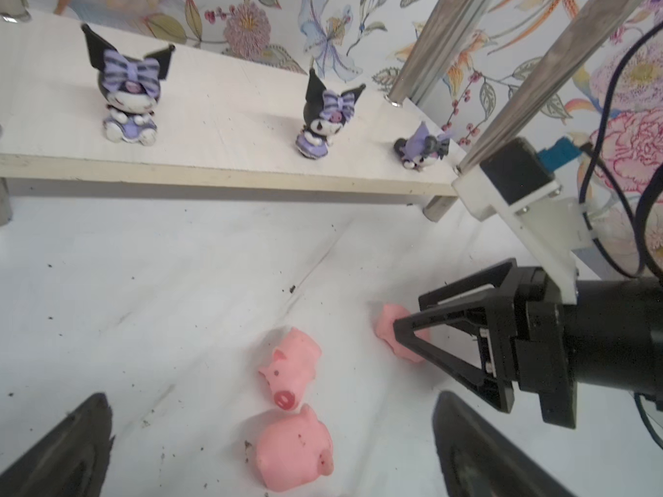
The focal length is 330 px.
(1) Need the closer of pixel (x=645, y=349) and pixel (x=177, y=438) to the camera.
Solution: pixel (x=177, y=438)
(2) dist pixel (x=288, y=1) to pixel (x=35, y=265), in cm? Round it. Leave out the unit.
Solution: 58
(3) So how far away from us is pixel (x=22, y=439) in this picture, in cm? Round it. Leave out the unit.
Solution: 14
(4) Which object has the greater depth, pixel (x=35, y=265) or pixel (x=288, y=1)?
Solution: pixel (x=288, y=1)
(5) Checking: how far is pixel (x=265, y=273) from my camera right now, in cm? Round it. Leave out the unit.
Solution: 27
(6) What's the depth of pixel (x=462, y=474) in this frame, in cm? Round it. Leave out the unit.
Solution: 9
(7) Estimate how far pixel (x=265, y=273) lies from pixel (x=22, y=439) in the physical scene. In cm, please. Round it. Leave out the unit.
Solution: 17
